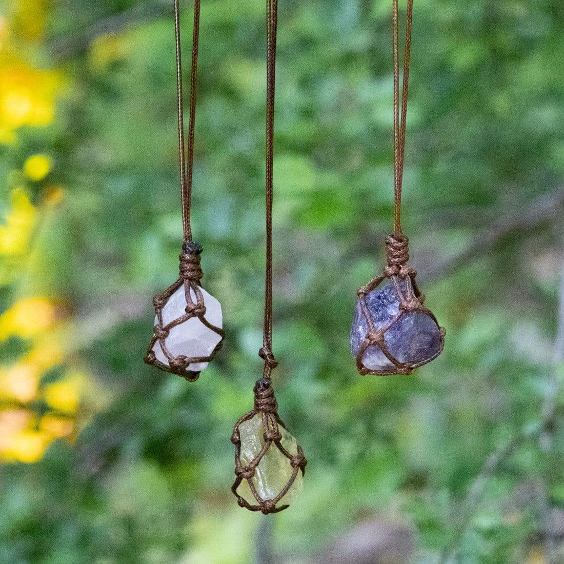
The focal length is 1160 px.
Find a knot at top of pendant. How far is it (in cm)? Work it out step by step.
Position in the image: (396, 254)
Opposite edges: (393, 275), (399, 237)
Size in pixels = sqrt((399 - 393)^2 + (275 - 237)^2) = 38 px
Real size: about 1.2 cm
Depth = focal length * real size / size in pixels = 1160 * 1.2 / 38 = 36.6 cm
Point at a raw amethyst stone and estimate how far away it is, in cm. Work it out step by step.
Position in the image: (399, 336)
Opposite edges: (356, 306), (436, 354)
Size in pixels = sqrt((436 - 356)^2 + (354 - 306)^2) = 93 px
Real size: about 3.0 cm
Depth = focal length * real size / size in pixels = 1160 * 3.0 / 93 = 37.4 cm
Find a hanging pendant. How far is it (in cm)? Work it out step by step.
Position in the image: (266, 456)
Opposite edges: (260, 379), (270, 512)
Size in pixels = sqrt((270 - 260)^2 + (512 - 379)^2) = 133 px
Real size: about 4.4 cm
Depth = focal length * real size / size in pixels = 1160 * 4.4 / 133 = 38.4 cm
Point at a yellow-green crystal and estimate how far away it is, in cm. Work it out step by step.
Position in the image: (268, 463)
Opposite edges: (253, 417), (282, 502)
Size in pixels = sqrt((282 - 253)^2 + (502 - 417)^2) = 90 px
Real size: about 3.0 cm
Depth = focal length * real size / size in pixels = 1160 * 3.0 / 90 = 38.7 cm
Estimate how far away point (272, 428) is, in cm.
37.6
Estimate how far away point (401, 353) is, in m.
0.367
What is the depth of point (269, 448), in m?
0.378
